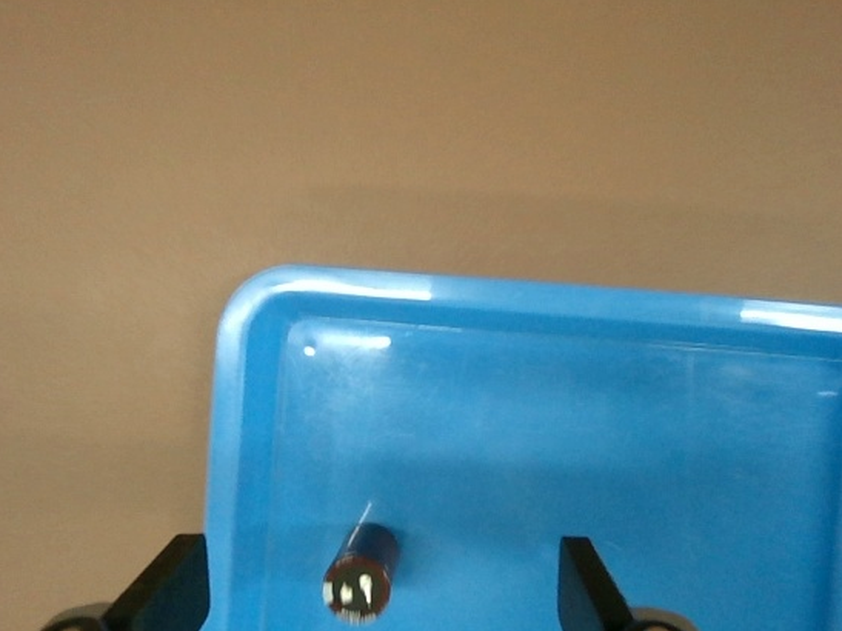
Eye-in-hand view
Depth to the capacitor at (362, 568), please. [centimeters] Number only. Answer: 25.0
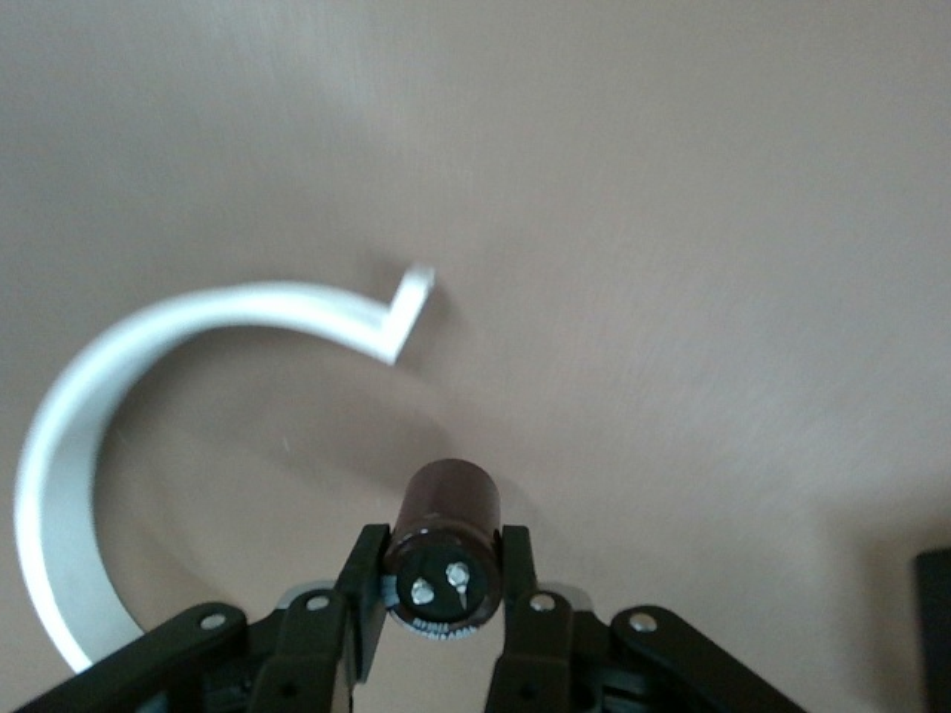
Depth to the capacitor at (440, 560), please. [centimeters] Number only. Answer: 13.1
